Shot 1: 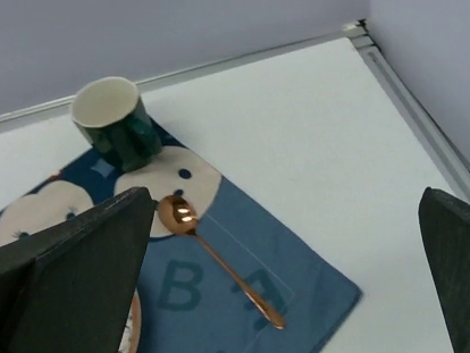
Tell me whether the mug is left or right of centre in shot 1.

Left

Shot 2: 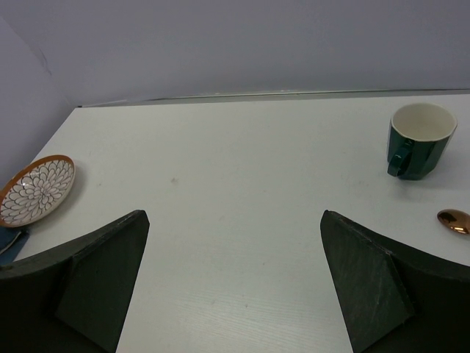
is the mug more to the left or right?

Right

